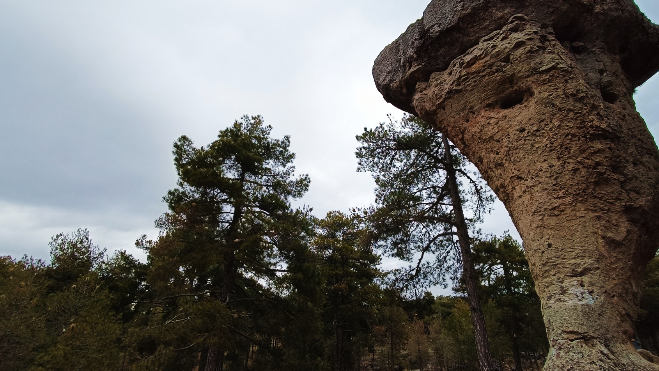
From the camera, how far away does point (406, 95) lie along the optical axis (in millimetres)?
7003

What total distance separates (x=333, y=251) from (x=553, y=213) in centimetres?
1468

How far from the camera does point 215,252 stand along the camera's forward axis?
9574 mm

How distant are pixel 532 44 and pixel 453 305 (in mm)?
30041

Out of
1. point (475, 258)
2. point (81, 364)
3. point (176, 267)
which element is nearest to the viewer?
point (81, 364)

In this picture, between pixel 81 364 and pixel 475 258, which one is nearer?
pixel 81 364

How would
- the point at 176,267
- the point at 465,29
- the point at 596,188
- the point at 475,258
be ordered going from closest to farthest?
the point at 596,188
the point at 465,29
the point at 176,267
the point at 475,258

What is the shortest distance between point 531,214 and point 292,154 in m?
10.5

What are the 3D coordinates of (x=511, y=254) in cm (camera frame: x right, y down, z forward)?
(1115, 423, 1903)

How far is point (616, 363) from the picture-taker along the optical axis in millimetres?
3130

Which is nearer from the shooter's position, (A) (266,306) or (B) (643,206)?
(B) (643,206)

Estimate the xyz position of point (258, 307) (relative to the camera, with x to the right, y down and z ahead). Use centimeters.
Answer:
(-263, 450, 1146)

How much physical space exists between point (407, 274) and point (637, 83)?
7383 mm

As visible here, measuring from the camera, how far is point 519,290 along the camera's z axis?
1967cm

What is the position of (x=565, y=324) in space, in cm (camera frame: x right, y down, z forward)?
(269, 159, 357)

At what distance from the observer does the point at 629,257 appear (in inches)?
156

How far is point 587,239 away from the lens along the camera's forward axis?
3.84 meters

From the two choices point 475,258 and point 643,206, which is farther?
point 475,258

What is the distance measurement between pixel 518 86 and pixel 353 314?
15.3 m

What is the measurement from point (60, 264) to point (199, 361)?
870 cm

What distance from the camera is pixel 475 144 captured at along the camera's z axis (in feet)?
17.7

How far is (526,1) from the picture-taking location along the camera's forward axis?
5.39 m

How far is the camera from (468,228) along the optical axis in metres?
10.3
